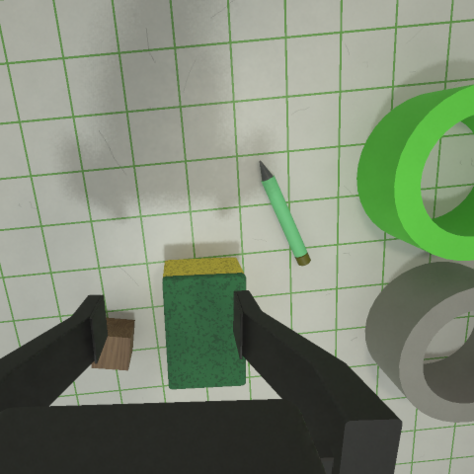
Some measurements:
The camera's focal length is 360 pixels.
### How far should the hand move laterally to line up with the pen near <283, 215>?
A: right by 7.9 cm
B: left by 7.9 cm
A

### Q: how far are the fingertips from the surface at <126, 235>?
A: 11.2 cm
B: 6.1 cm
A

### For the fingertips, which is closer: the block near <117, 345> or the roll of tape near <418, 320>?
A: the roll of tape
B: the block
B

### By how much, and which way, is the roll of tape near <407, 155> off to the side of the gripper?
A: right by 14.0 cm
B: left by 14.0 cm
A

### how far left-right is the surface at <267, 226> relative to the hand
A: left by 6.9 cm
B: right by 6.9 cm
B

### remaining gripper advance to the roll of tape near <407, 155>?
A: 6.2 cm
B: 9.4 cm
A

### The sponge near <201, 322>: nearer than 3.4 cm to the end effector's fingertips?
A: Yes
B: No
B

